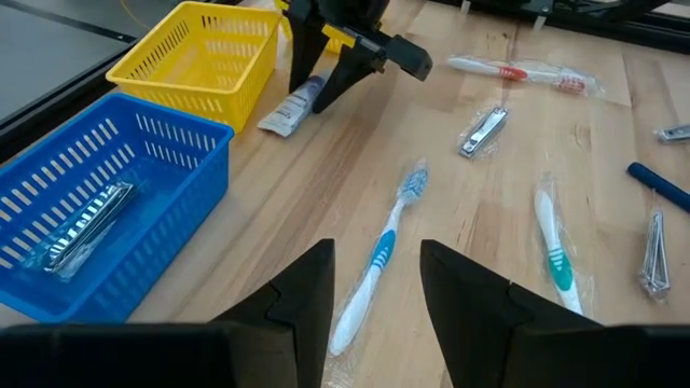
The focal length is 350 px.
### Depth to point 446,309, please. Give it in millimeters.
About 84 mm.

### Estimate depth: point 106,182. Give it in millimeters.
About 274 mm.

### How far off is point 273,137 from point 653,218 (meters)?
About 0.327 m.

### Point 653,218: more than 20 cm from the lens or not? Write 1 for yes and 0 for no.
1

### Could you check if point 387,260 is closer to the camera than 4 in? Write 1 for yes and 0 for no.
0

